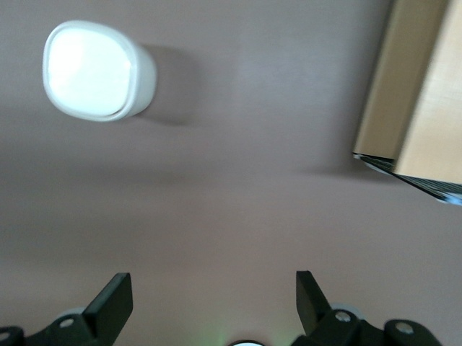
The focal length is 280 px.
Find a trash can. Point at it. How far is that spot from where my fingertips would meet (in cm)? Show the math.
Where the fingertips would meet: pixel (216, 268), depth ≈ 15.5 cm
Trash can: pixel (98, 71), depth ≈ 38.6 cm
Forward = object depth - fingertip depth = 38.6 - 15.5 = 23.1 cm
Right of the fingertips ≈ -18.0 cm
Down from the fingertips ≈ -19.7 cm
Distance = √(forward² + right² + down²) = √(23.1² + (-18.0)² + (-19.7)²) = 35.3 cm
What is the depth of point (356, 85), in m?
0.524
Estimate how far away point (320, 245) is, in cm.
61.5
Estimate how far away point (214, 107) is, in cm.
53.5
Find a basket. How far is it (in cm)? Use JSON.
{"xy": [414, 108], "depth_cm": 38.6}
